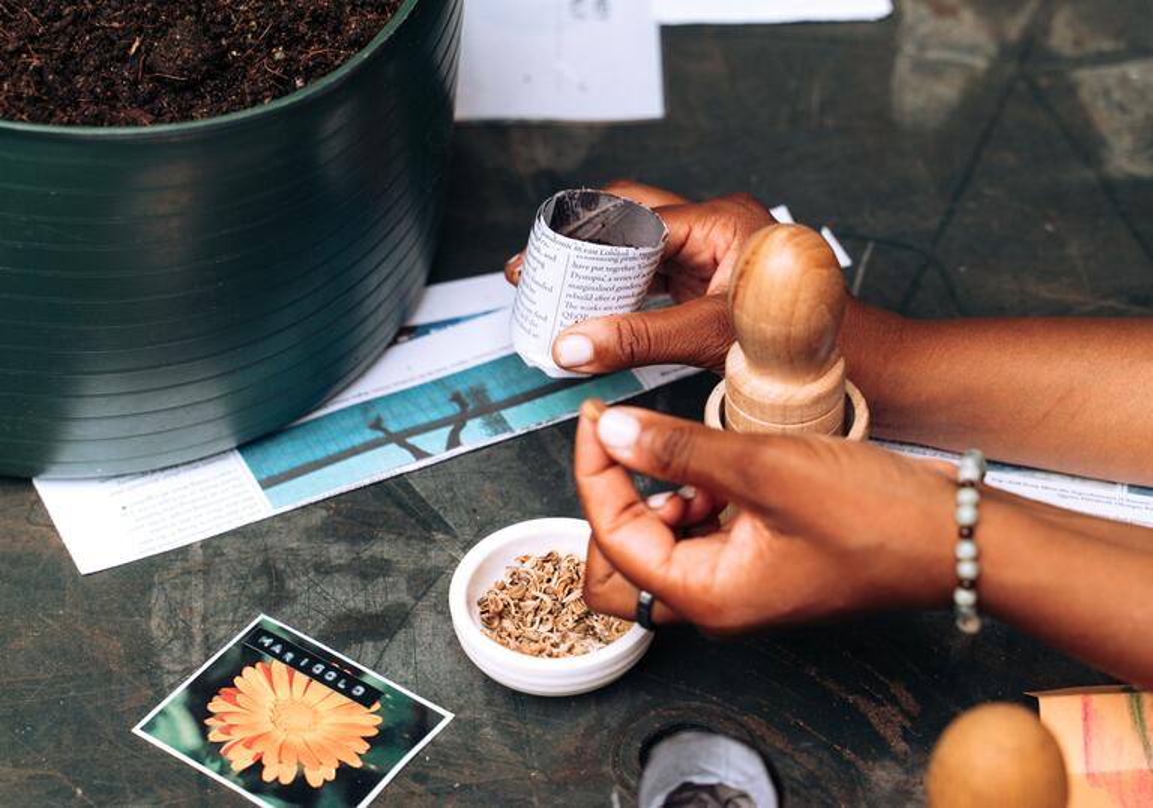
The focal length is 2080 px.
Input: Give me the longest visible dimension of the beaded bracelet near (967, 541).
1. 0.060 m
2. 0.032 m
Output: 1
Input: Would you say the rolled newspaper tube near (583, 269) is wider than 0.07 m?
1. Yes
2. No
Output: 2
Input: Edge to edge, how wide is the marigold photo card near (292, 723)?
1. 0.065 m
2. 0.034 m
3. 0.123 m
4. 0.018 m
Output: 1
